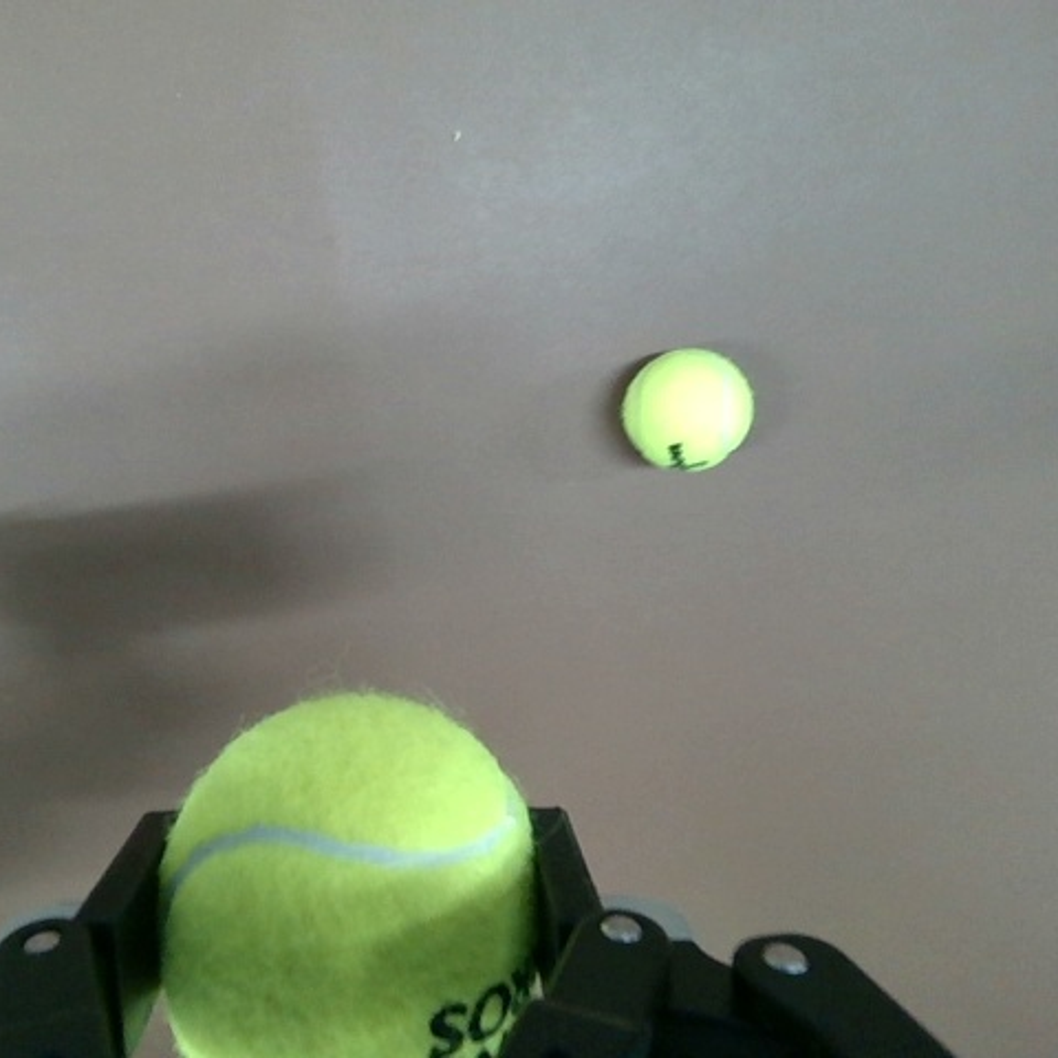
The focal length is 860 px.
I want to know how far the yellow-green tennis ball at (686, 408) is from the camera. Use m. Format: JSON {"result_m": 0.451}
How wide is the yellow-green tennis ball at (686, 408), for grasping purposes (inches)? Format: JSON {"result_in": 2.6}
